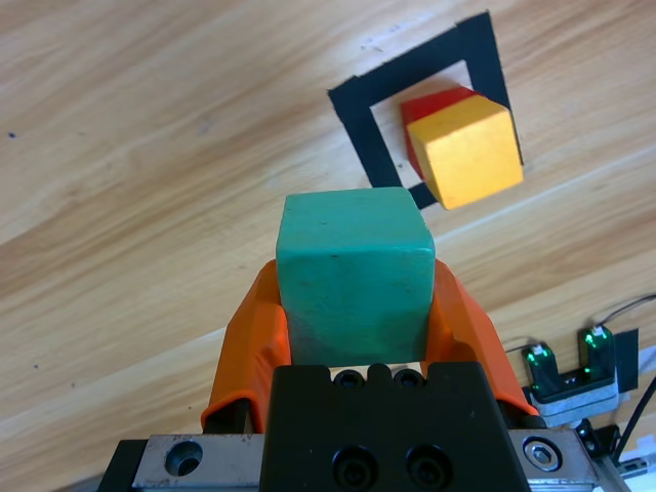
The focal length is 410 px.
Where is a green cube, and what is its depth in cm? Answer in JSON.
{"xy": [356, 248], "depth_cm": 10.5}
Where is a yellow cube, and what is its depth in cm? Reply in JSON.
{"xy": [463, 144], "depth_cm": 18.6}
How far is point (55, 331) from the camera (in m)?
0.33
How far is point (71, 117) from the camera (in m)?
0.25
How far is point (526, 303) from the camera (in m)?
0.34
